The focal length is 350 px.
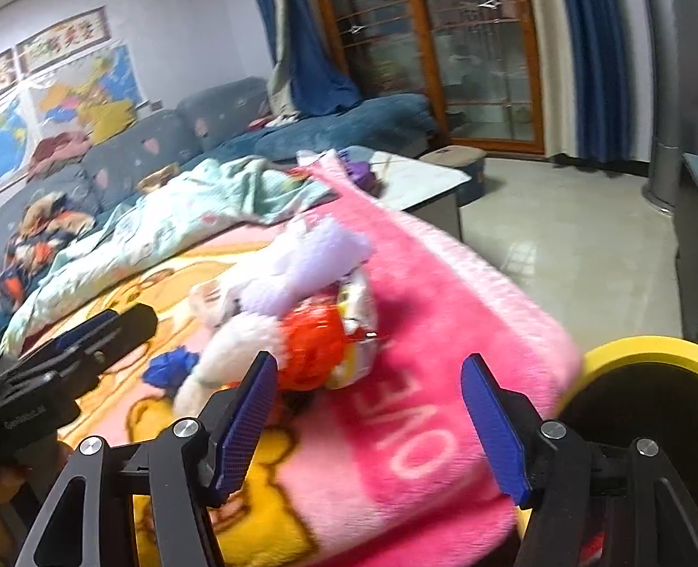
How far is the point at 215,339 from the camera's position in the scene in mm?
209

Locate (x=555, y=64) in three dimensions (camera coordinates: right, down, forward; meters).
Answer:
(1.111, -1.196, 1.374)

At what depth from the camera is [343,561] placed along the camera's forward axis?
0.184 metres

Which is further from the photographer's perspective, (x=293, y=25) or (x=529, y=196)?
(x=293, y=25)

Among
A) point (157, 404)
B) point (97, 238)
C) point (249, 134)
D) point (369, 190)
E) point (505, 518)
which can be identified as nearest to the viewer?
point (505, 518)

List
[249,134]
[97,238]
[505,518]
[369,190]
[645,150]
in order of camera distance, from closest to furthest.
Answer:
[505,518] → [97,238] → [369,190] → [645,150] → [249,134]

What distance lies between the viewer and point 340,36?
7.741 feet

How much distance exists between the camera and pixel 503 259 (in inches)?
49.17

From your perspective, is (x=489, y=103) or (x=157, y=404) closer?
(x=157, y=404)

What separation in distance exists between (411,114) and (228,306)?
210.3 centimetres

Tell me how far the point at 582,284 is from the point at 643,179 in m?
1.185

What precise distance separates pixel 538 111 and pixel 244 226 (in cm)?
209.6

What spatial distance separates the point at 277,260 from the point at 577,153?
196.2 cm

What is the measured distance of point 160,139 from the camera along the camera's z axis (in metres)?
2.275

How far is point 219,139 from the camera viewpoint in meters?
2.611

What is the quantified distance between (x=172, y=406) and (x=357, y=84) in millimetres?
2940

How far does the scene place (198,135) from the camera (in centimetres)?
252.2

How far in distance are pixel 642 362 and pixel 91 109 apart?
3.282 m

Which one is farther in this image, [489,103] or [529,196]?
[489,103]

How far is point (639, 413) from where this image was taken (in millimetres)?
268

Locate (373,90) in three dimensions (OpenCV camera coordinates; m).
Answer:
(0.182, -1.596, 2.570)

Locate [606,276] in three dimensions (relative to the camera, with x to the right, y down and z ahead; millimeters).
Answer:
(926, -17, 1006)

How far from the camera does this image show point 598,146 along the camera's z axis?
1460 mm
